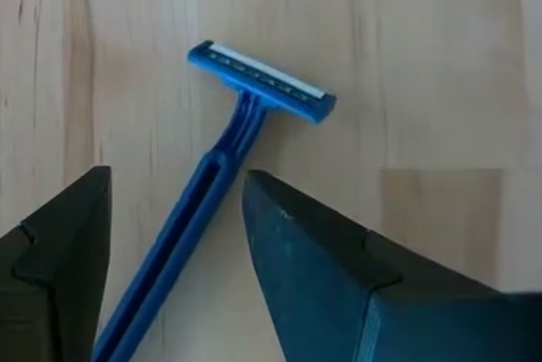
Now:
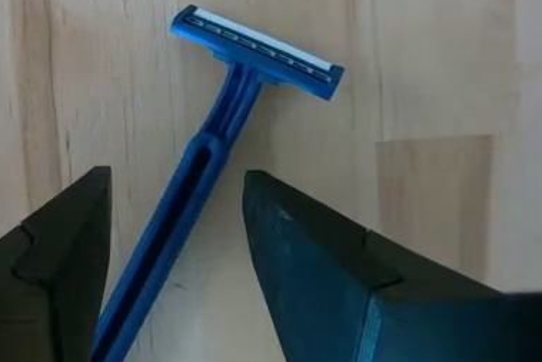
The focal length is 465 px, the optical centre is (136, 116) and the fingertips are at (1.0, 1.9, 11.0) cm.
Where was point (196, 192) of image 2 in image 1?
[205, 200]
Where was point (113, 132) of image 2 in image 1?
[140, 146]
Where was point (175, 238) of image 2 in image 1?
[184, 242]
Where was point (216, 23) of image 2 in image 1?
[227, 56]
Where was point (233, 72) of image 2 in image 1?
[242, 98]
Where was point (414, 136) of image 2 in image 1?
[419, 166]
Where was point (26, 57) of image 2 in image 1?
[72, 81]
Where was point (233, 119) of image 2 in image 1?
[243, 139]
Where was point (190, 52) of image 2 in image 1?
[208, 80]
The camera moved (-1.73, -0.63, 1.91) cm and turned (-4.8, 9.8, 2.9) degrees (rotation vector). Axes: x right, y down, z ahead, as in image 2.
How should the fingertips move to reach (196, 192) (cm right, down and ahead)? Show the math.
Same point in image 1: (205, 200)
Lens distortion: small
Without the rotation = (205, 200) rotated by (4.8, -9.8, -2.9) degrees = (128, 158)
Disparity in x = 128 - 196 = -68 px
Pixels from centre = 128 - 136 = -8 px
Depth = (focal length * move right - pixels from centre * move ahead) / disparity = (465 * (-1.73) - (-8) * 1.91) / (-68) = (-804.45 - (-15.28)) / (-68) = -789.17 / (-68) = 11.6 cm
Right of the camera = (x - centre x) * depth / focal length = (196 - 136) * 11.6 / 465 = 1.5 cm
Down from the camera = (y - centre y) * depth / focal length = (192 - 116) * 11.6 / 465 = 1.9 cm
From the fingertips = (right, down, depth) - fingertips = (1.5, 1.9, 11.6) - (1.0, 1.9, 11.0) = (0.5, 0.0, 0.6) cm
Between the fingers? maybe
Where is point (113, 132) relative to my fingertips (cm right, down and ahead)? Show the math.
Same point in image 1: (140, 146)
Lens distortion: small
Without the rotation = (140, 146) rotated by (4.8, -9.8, -2.9) degrees = (60, 109)
Disparity in x = 60 - 113 = -53 px
Pixels from centre = 60 - 136 = -76 px
Depth = (focal length * move right - pixels from centre * move ahead) / disparity = (465 * (-1.73) - (-76) * 1.91) / (-53) = (-804.45 - (-145.16)) / (-53) = -659.29 / (-53) = 12.4 cm
Right of the camera = (x - centre x) * depth / focal length = (113 - 136) * 12.4 / 465 = -0.6 cm
Down from the camera = (y - centre y) * depth / focal length = (132 - 116) * 12.4 / 465 = 0.4 cm
From the fingertips = (right, down, depth) - fingertips = (-0.6, 0.4, 12.4) - (1.0, 1.9, 11.0) = (-1.6, -1.5, 1.4) cm
Between the fingers? no
